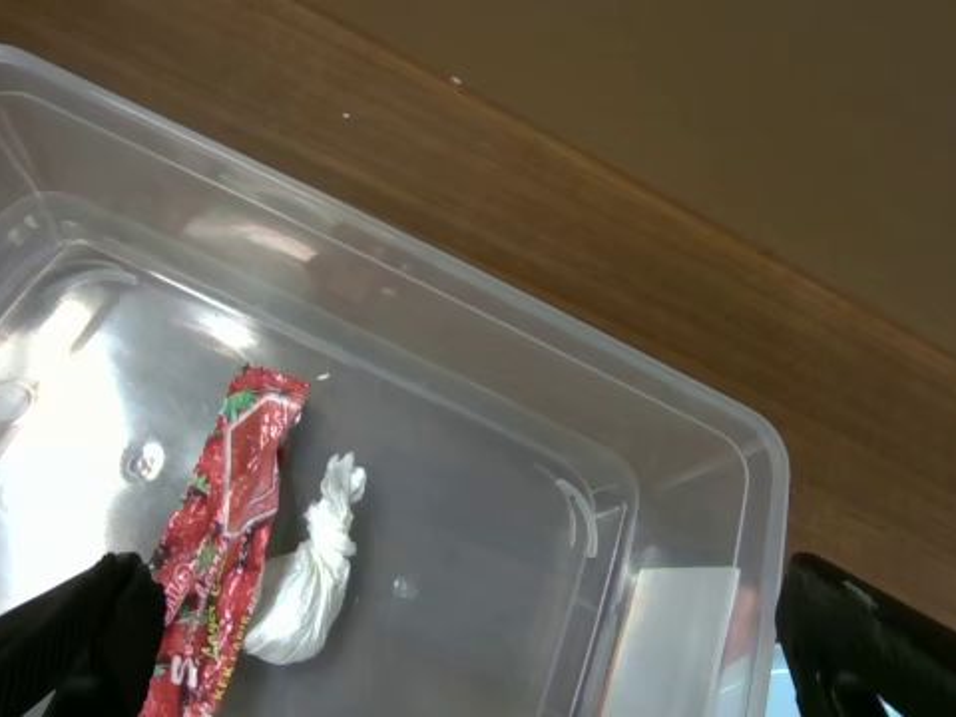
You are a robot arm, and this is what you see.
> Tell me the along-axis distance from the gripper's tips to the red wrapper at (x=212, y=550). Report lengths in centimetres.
11.4 cm or so.
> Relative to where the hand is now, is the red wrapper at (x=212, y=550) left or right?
Confirmed: left.
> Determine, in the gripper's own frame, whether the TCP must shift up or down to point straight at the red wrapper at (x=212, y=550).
Go down.
